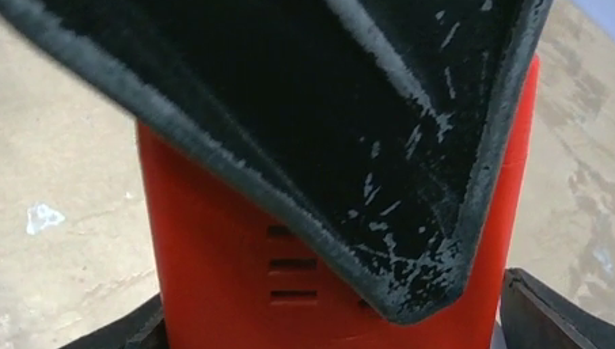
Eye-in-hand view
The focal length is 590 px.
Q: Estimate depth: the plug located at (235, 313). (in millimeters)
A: 95 mm
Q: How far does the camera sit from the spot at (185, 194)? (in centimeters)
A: 8.5 cm
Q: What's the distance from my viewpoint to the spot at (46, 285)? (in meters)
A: 0.284 m
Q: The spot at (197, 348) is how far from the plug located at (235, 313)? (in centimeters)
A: 1.0 cm
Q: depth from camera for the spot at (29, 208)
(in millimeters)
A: 304 mm
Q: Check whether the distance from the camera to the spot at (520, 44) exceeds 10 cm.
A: no
